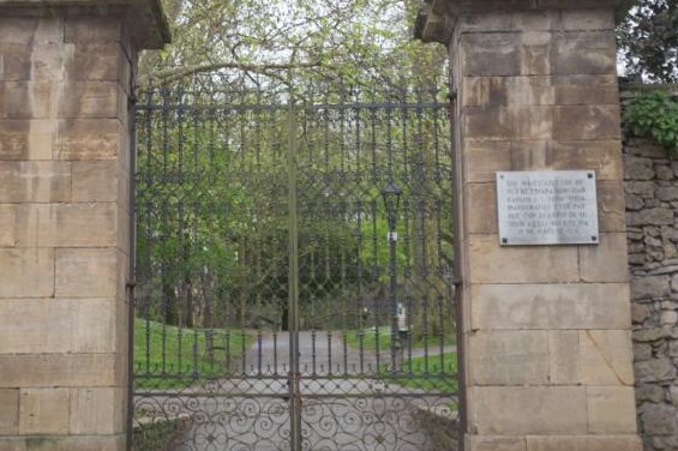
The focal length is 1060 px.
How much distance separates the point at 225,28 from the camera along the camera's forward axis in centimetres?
1298

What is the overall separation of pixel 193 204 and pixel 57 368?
4.85ft

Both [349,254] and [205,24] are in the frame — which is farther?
[205,24]

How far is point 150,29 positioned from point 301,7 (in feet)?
18.2

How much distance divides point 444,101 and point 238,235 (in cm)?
178

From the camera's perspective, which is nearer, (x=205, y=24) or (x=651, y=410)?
(x=651, y=410)

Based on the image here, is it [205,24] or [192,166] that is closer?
[192,166]

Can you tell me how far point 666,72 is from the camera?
10020 millimetres

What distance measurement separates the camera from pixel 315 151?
24.5ft

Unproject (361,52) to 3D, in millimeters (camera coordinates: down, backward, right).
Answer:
(-1996, -12093, 259)

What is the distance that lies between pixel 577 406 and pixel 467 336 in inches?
31.6

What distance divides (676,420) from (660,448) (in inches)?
8.3

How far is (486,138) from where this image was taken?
705 centimetres

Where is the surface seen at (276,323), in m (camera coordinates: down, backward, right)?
(0.68, -7.52, -0.44)

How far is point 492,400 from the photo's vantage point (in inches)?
272

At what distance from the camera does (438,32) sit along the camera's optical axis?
774cm

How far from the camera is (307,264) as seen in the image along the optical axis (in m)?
7.35

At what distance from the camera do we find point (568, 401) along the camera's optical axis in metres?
6.93

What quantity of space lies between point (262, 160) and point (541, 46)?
2.09m

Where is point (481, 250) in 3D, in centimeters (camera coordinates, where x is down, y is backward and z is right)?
(15, -699, 92)

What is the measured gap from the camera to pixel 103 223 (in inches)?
270
